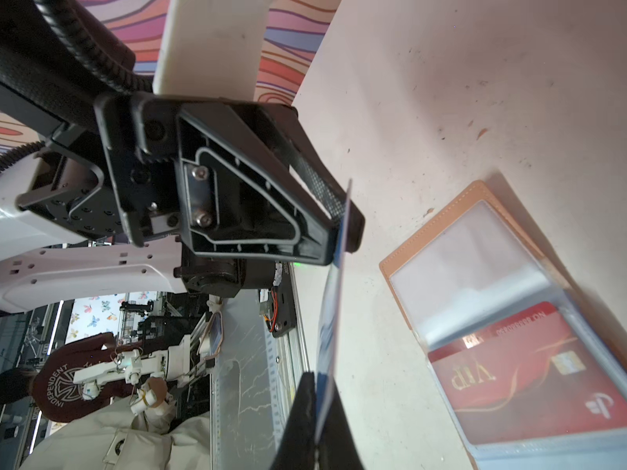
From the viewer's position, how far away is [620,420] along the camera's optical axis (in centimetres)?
11.5

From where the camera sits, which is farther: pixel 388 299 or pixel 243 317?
pixel 243 317

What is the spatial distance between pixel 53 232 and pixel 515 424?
0.34m

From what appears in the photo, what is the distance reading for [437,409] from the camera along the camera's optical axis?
0.636ft

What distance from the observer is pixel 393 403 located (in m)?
0.23

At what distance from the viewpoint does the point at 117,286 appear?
33.0 centimetres

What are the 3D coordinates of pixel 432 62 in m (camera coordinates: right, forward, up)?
(0.103, 0.227, 0.140)

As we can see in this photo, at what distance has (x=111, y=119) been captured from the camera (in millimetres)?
106

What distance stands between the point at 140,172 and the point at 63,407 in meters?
2.21

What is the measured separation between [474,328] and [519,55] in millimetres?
170

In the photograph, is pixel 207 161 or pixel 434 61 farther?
pixel 434 61

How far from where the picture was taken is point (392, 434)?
226 millimetres

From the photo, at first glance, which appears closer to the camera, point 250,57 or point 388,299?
point 250,57

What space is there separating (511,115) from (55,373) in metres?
2.41

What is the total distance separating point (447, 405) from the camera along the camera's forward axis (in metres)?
0.18

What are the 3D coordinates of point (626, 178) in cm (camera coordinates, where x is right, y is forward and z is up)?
(15.2, 12.5, 2.6)

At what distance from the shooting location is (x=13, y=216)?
0.664 feet

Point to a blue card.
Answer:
[332,317]
